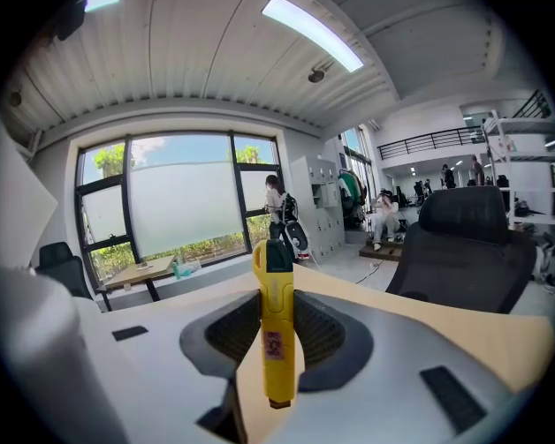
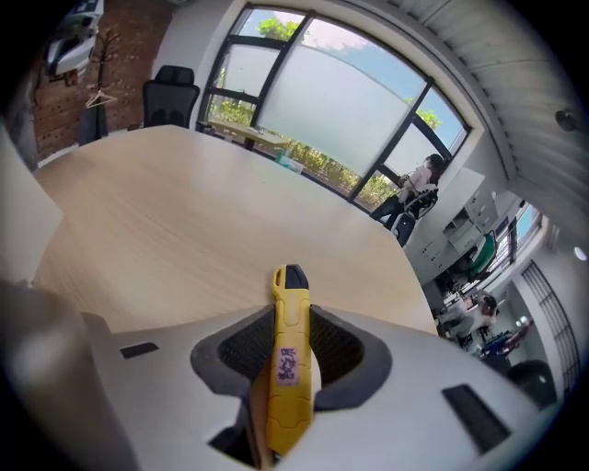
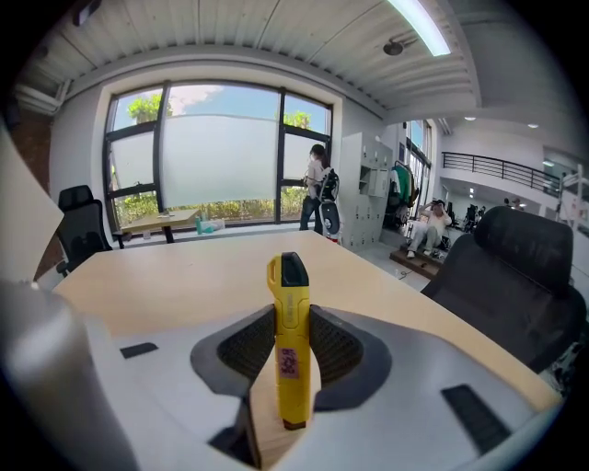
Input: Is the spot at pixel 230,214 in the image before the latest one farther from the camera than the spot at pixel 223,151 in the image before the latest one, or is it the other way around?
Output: The spot at pixel 223,151 in the image before the latest one
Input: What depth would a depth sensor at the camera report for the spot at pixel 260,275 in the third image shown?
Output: 0.31 m
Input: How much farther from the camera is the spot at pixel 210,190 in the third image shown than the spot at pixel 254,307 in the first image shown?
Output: 1.67 m
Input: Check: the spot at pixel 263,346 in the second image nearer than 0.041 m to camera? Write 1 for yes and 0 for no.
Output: 0
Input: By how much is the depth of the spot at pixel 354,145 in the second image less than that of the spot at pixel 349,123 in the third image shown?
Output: 0.30 m
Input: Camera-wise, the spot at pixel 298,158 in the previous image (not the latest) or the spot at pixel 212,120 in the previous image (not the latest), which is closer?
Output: The spot at pixel 212,120 in the previous image (not the latest)
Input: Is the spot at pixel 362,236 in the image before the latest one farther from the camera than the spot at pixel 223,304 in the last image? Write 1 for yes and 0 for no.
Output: 1
